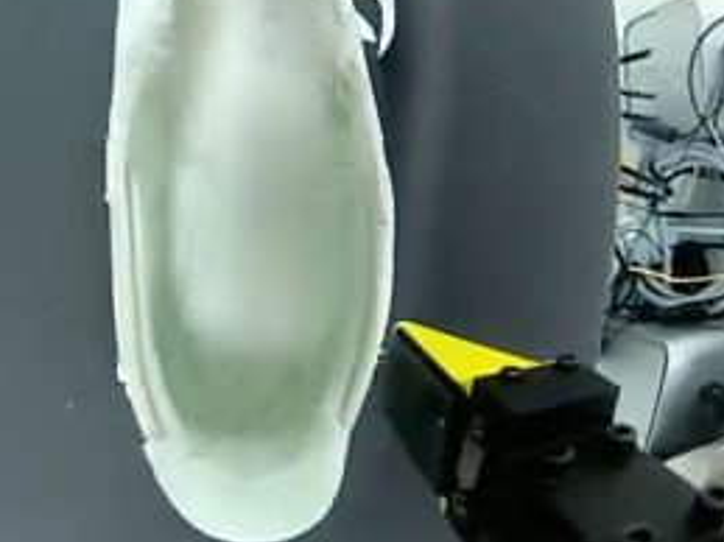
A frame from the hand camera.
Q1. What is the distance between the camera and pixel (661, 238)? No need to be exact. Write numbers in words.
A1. thirty-nine inches

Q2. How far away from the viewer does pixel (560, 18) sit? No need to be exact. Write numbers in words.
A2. ten inches

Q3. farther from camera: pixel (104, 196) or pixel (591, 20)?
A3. pixel (591, 20)

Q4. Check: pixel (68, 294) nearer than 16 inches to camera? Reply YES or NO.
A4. YES

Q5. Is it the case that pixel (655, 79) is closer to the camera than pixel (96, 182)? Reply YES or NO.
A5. NO

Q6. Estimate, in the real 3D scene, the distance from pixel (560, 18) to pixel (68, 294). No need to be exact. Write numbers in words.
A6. ten inches

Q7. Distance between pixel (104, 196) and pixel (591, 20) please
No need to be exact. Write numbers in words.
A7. ten inches

